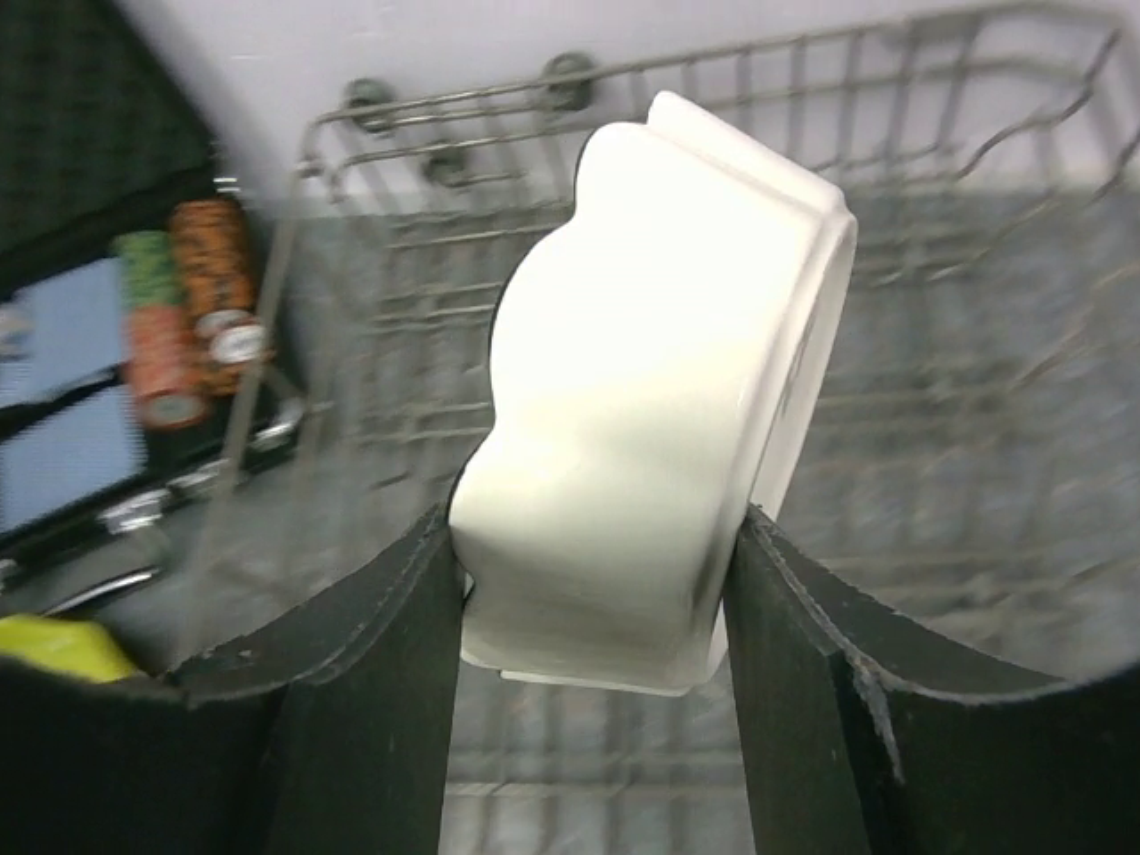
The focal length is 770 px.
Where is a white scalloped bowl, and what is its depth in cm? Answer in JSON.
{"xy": [668, 307], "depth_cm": 12.6}
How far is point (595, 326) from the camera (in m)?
0.126
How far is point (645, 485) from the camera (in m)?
0.126
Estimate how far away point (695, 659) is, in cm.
14.2
